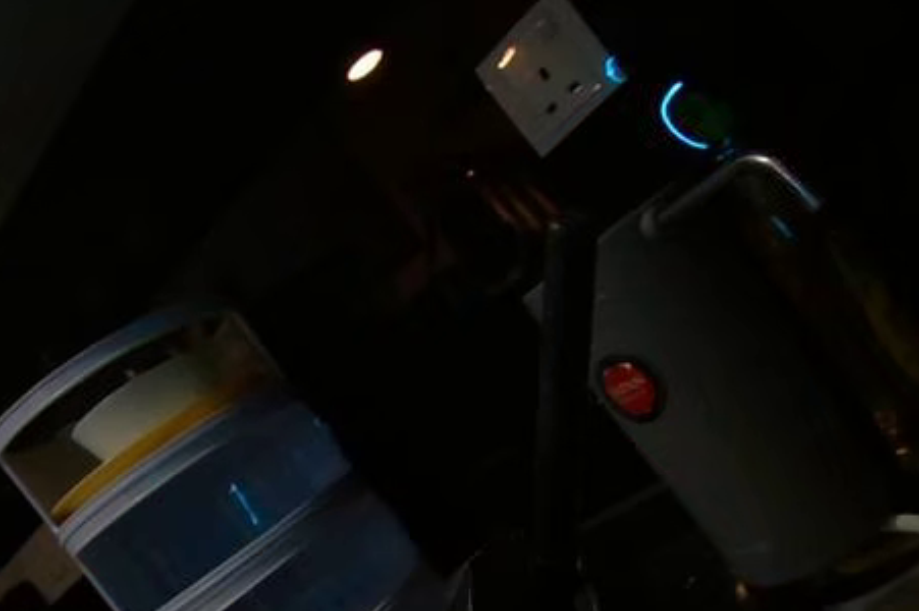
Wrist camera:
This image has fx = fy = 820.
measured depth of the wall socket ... 57.5 cm
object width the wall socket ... 7.9 cm
